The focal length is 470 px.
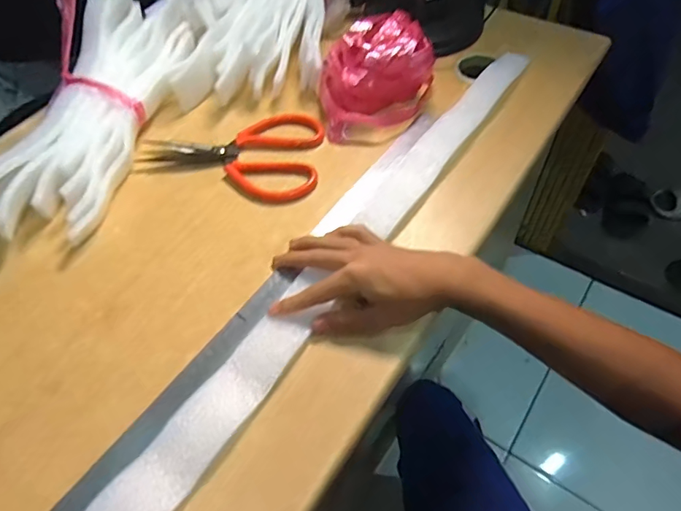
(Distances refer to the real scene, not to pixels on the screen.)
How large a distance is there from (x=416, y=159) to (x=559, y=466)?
840mm

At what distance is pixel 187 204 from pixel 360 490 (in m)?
0.849

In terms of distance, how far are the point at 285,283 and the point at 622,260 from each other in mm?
1191

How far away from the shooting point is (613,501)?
948 millimetres

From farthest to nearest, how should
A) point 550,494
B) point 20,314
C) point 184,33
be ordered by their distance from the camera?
point 550,494 → point 184,33 → point 20,314

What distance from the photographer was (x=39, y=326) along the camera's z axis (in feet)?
1.431

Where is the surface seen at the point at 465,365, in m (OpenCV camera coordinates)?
(0.290, 0.255, 1.092)

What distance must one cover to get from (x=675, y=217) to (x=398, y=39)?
134.5 centimetres

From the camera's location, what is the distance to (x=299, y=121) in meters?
0.564

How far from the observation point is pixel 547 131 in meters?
0.532

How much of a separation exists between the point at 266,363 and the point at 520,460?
88.4 cm

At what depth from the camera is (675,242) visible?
131.2 cm

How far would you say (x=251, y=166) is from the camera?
53.3 cm

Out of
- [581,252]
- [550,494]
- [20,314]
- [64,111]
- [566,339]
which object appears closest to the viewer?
[566,339]

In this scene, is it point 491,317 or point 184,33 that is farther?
point 184,33

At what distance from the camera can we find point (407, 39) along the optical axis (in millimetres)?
524

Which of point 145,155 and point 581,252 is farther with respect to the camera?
point 581,252

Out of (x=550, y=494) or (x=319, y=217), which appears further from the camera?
(x=550, y=494)

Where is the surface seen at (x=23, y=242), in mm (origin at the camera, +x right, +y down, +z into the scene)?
(-335, -14, 502)

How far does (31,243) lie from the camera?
502mm

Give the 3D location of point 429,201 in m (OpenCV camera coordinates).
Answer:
(0.093, -0.057, 0.490)

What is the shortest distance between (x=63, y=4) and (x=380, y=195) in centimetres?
40.0

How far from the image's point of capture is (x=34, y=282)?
1.537 feet
